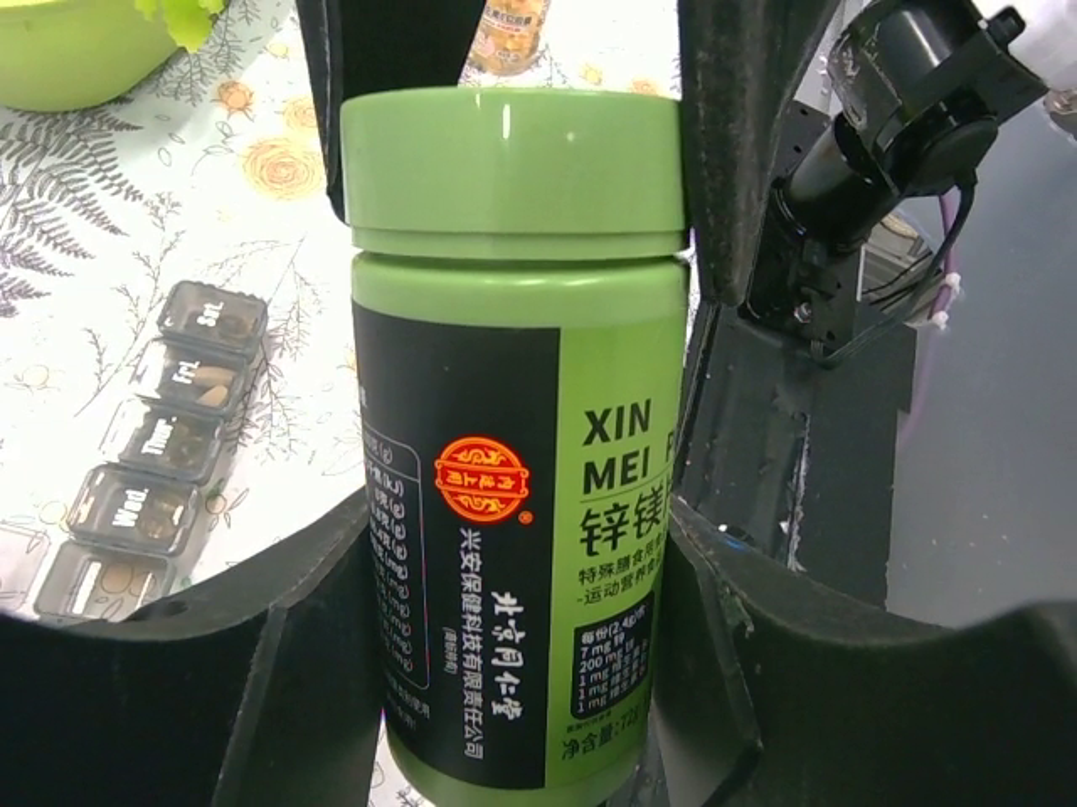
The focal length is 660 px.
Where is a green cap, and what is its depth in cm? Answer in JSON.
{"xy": [458, 172], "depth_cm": 6.9}
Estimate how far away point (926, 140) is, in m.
0.311
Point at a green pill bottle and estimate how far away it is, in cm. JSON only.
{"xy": [517, 214], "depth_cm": 7.0}
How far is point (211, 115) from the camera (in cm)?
34.6
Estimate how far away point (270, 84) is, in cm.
36.4
